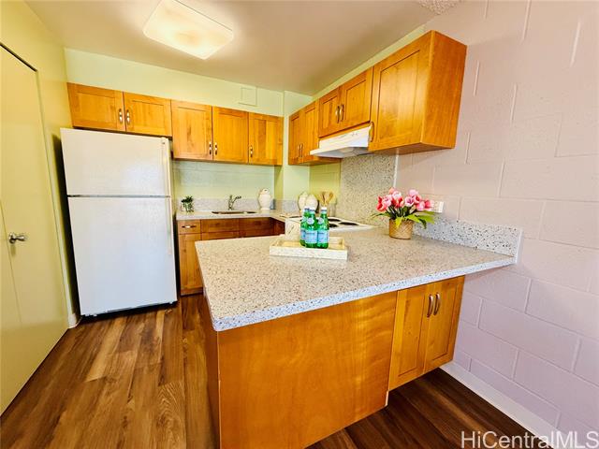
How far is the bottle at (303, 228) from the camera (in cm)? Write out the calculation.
Edge pixels: (305, 207), (301, 245)
True size: about 22.1 cm
Size in the image = sqrt((305 - 301)^2 + (245 - 207)^2) = 38 px
Focal length: about 240 px
Distance = focal length * true size / size in the image = 240 * 22.1 / 38 = 139.6 cm
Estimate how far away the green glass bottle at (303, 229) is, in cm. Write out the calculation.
Edge pixels: (305, 207), (301, 245)
True size: about 22.1 cm
Size in the image = sqrt((305 - 301)^2 + (245 - 207)^2) = 38 px
Distance = focal length * true size / size in the image = 240 * 22.1 / 38 = 139.6 cm
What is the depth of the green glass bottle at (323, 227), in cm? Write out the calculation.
Edge pixels: (323, 206), (323, 248)
True size: about 23.2 cm
Size in the image = 248 - 206 = 42 px
Distance = focal length * true size / size in the image = 240 * 23.2 / 42 = 132.6 cm
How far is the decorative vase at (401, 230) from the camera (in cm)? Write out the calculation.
Edge pixels: (388, 228), (413, 228)
True size: about 18.2 cm
Size in the image = 413 - 388 = 25 px
Distance = focal length * true size / size in the image = 240 * 18.2 / 25 = 174.7 cm
